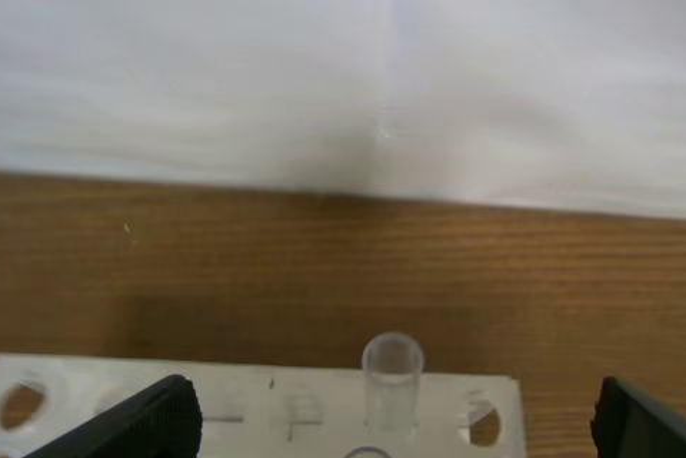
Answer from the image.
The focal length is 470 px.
What's the horizontal offset of the white rack seen at (x=83, y=401) from the tool tip in this view (cm)? Format: JSON Use signs: + is left.
=> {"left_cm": 10.3}
Looking down the gripper's axis, how far ahead of the tips is the white rack seen at (x=83, y=401) (cm)? Format: JSON
=> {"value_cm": 3.7}
